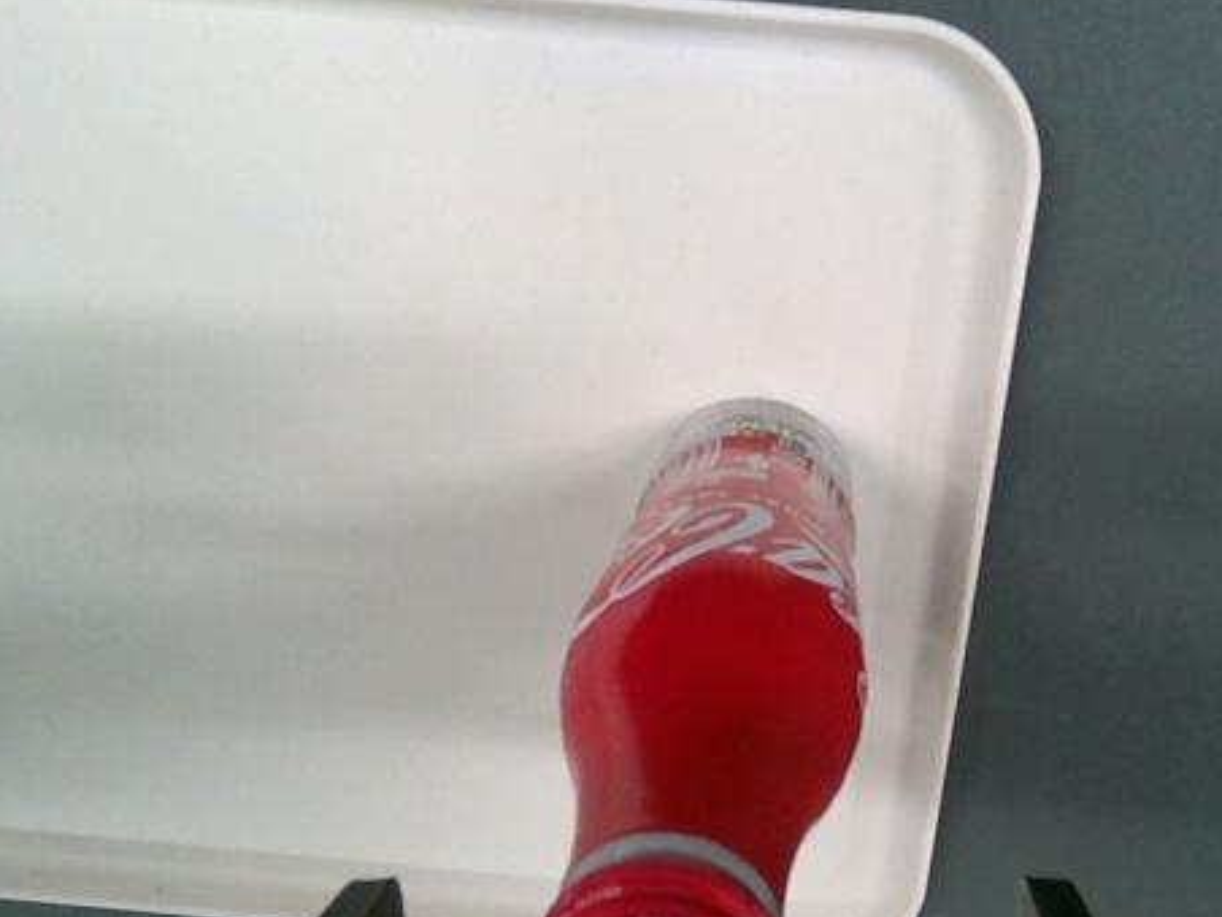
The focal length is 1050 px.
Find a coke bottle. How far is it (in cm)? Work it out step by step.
Pixel: (715, 704)
Edge pixels: (568, 761), (830, 799)
Size in pixels = √((830 - 568)² + (799 - 761)²) = 265 px
Physical size ≈ 3.9 cm
Distance from the camera = focal length · physical size / size in pixels = 1050 · 3.9 / 265 = 15.5 cm
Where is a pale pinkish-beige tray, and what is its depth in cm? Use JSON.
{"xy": [293, 298], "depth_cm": 26.3}
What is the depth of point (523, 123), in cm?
24.7
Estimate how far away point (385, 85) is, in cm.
24.4
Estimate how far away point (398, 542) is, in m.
0.287
